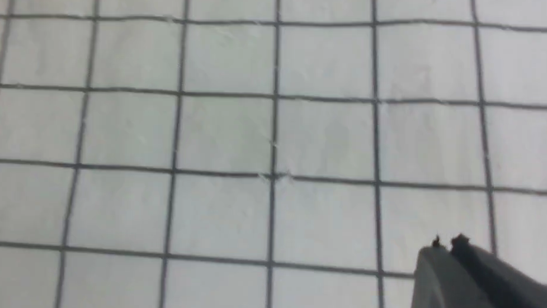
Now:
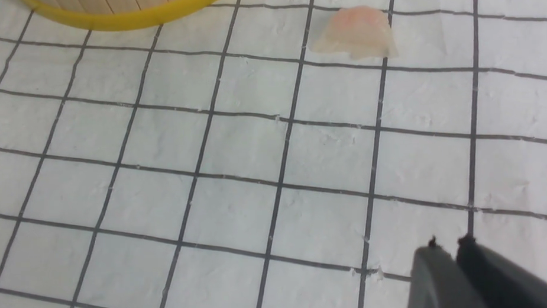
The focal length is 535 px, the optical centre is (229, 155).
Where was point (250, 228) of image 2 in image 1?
[152, 142]
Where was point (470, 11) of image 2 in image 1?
out of view
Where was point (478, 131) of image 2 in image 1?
[379, 17]
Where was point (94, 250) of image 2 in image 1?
out of view
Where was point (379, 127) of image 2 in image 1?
[279, 22]
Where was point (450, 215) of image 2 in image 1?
[355, 110]
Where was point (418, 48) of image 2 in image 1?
out of view
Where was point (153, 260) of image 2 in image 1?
[49, 187]
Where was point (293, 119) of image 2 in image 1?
[187, 19]
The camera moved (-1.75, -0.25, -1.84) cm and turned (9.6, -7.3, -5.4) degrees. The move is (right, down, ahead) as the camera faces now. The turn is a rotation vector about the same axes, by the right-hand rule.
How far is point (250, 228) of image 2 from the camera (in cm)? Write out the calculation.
Same point in image 1: (152, 142)
Lens distortion: small
Corrected for the turn = (152, 142) rotated by (-9.6, 7.3, 5.4) degrees = (218, 228)
Disparity in x = 218 - 250 = -32 px
Pixels from centre = 218 - 229 = -11 px
Depth = (focal length * move right - pixels from centre * move ahead) / disparity = (535 * (-1.75) - (-11) * (-1.84)) / (-32) = (-936.25 - 20.24) / (-32) = -956.49 / (-32) = 29.9 cm
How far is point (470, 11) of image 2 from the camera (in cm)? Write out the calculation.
Same point in image 1: out of view, so can't triangulate
Depth ≈ 32.4 cm
